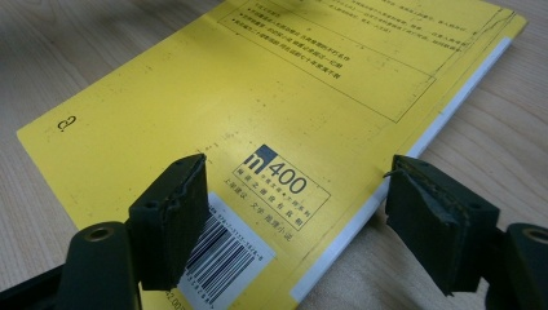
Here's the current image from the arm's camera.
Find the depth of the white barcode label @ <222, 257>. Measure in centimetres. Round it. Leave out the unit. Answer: 10
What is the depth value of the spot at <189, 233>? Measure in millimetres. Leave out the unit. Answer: 76
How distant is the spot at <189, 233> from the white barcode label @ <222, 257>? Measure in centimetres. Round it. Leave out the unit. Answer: 3
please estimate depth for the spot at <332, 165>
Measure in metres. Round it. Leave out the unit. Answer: 0.10
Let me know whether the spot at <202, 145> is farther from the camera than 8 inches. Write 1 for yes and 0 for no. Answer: 0
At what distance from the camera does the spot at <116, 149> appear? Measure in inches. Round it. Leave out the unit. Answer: 5
